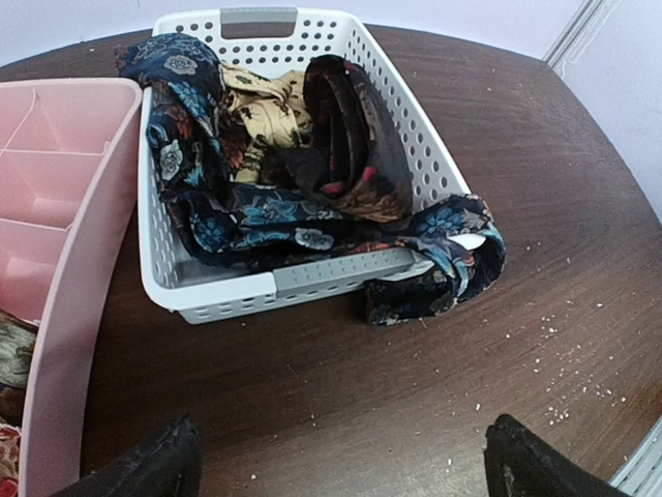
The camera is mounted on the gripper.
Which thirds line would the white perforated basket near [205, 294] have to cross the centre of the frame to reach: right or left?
right
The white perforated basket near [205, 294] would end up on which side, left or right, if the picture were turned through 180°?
right
